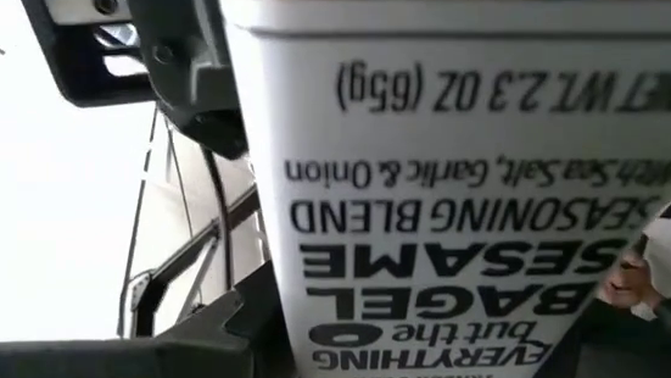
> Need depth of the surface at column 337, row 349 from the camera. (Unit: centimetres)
6.6
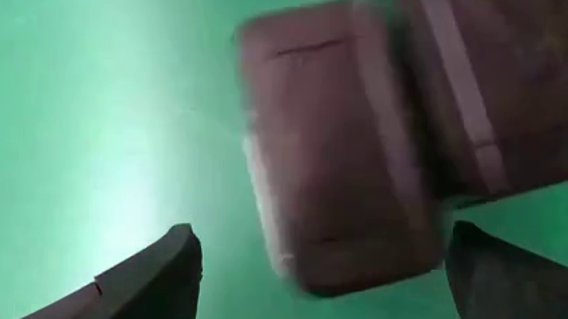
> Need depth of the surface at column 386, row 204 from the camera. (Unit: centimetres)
8.4
